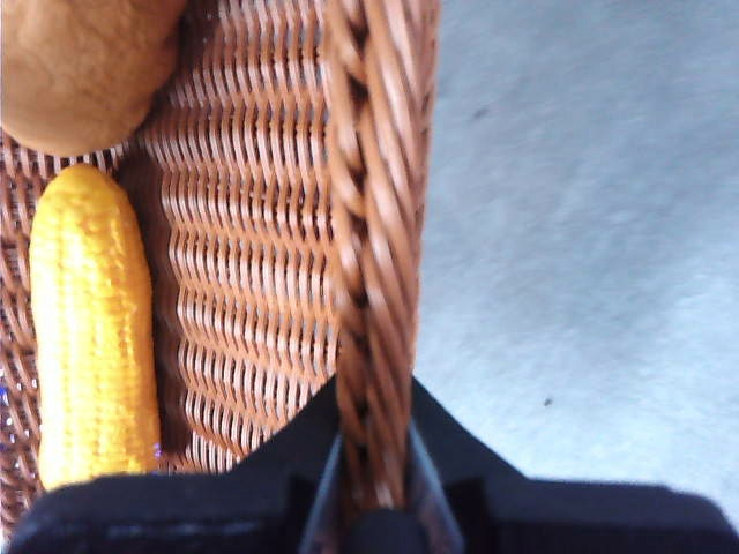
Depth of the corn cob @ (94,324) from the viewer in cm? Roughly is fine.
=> 18 centimetres.
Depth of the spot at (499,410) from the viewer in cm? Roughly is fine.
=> 31 centimetres.
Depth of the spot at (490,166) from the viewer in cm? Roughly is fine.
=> 29 centimetres.
